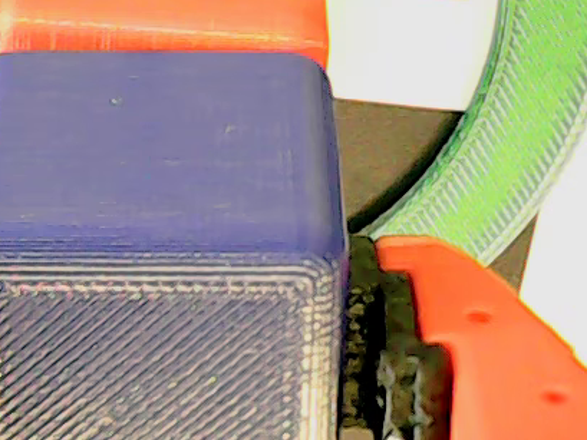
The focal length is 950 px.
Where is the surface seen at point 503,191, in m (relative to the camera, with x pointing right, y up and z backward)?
(0.019, 0.003, -0.083)

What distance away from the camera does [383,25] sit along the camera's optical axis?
7.8 cm

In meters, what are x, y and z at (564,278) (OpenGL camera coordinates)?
(0.026, -0.006, -0.089)

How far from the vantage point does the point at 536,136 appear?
0.08m

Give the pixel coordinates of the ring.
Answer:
(530, 103)

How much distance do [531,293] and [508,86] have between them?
22 millimetres

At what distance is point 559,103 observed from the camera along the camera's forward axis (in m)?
0.08

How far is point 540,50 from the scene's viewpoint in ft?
0.26

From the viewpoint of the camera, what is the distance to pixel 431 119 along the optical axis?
82 mm

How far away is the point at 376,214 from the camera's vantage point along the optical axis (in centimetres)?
8.6

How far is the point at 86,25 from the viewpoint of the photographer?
0.219ft

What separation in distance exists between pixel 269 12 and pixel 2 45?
1.9cm

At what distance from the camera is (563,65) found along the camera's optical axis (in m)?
0.08

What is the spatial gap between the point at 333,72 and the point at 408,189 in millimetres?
13
